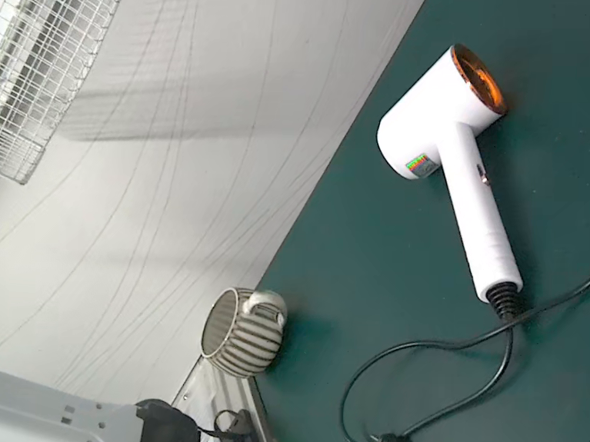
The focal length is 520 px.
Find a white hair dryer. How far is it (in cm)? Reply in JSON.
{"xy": [451, 104], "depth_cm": 47.3}
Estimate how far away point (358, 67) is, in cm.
76.5
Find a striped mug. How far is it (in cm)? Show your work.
Pixel: (246, 318)
Opposite edges: (230, 374), (257, 291)
Apparent size = sqrt((257 - 230)^2 + (374 - 291)^2) = 87 px
Real size: about 10.4 cm
Depth = focal length * real size / apparent size = 520 * 10.4 / 87 = 62.2 cm
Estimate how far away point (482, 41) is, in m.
0.592
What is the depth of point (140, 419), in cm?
49.1
